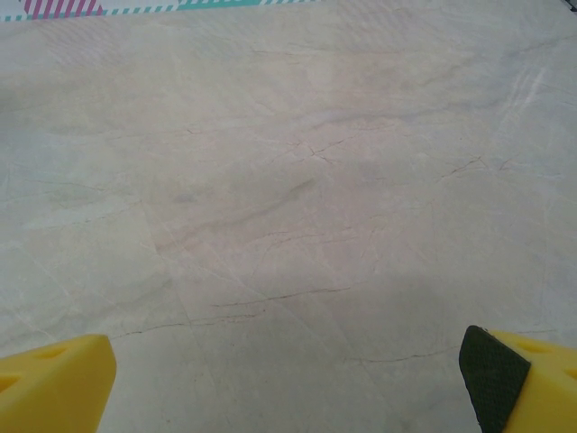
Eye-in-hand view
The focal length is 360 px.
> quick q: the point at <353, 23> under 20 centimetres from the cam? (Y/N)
N.
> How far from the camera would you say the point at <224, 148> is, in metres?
About 0.230 metres.
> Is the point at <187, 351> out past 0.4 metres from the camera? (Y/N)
N.
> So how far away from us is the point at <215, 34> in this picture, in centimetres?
Estimated at 32.3 centimetres.
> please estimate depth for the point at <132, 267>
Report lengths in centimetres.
Estimated at 18.0 centimetres.
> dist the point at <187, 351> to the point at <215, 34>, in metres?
Roughly 0.283 metres in a straight line.
